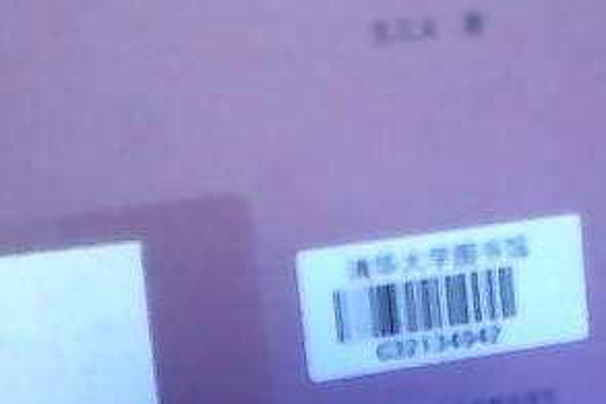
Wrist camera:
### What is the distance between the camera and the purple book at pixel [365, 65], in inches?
4.8 inches

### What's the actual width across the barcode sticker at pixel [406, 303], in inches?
0.7 inches

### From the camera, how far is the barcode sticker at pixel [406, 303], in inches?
4.9 inches

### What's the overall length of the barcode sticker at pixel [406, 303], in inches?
1.5 inches

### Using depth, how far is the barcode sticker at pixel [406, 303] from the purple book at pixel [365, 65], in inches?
1.3 inches

